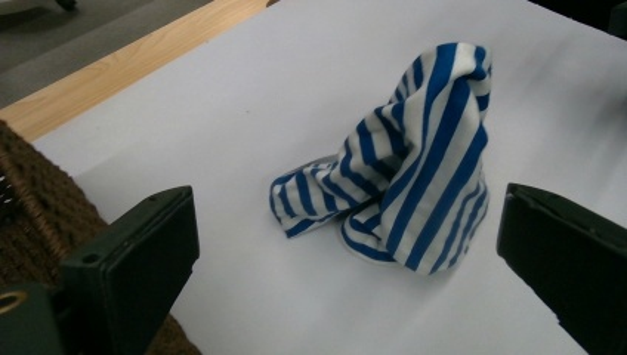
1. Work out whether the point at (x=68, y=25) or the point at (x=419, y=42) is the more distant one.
point at (x=68, y=25)
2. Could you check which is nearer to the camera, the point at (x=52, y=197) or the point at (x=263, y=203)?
point at (x=52, y=197)
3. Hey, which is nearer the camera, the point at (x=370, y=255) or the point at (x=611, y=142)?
point at (x=370, y=255)
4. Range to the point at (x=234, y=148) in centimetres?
33.2
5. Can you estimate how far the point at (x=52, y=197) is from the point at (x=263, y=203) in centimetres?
15.6
